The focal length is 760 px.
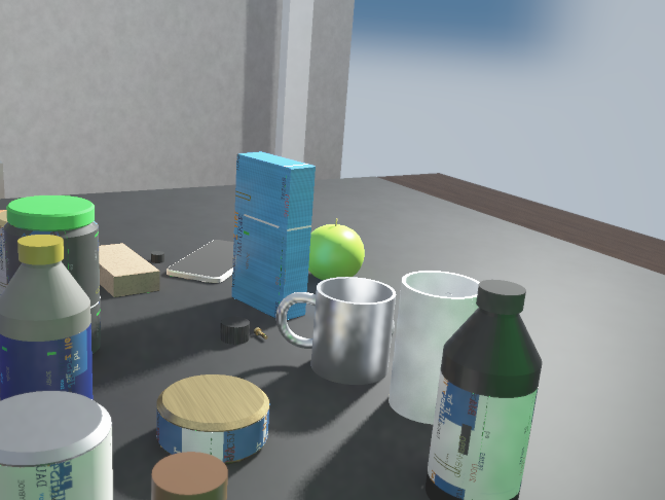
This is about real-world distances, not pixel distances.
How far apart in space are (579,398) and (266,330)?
1.020 feet

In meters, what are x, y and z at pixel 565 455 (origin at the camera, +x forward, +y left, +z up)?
(0.601, -0.182, -0.161)

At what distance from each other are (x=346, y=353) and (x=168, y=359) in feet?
0.556

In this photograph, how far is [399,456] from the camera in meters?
0.579

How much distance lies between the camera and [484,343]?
48.6 cm

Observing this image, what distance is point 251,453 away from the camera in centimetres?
55.5

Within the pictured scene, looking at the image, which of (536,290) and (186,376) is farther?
(536,290)

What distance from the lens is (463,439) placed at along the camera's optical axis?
0.497 m

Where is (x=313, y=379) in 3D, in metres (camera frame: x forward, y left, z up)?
(0.693, 0.017, -0.118)

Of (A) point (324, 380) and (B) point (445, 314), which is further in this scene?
(A) point (324, 380)

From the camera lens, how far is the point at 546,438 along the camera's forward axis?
0.623 m

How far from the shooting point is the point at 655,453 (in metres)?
0.616

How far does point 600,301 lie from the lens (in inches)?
37.83

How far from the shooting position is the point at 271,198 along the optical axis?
797mm

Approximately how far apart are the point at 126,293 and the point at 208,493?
59.6 cm

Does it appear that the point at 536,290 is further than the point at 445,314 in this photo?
Yes

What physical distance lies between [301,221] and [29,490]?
1.634ft
